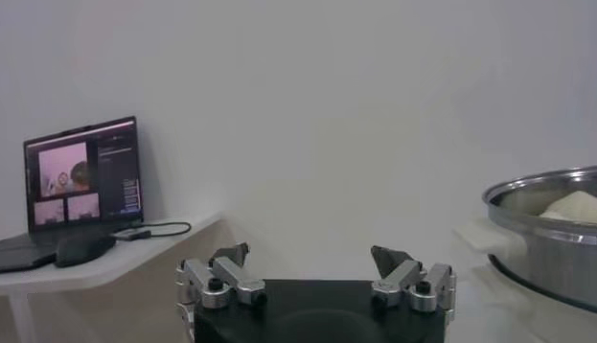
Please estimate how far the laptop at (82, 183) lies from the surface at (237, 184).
40.1 cm or so.
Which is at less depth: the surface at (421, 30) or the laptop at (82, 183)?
It looks like the surface at (421, 30) is nearer.
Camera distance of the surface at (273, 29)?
Maybe 68.9 cm.
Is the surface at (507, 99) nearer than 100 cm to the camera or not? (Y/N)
Y
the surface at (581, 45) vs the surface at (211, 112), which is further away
The surface at (211, 112) is the more distant one.
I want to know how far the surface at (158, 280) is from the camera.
The depth is 80.0 cm.
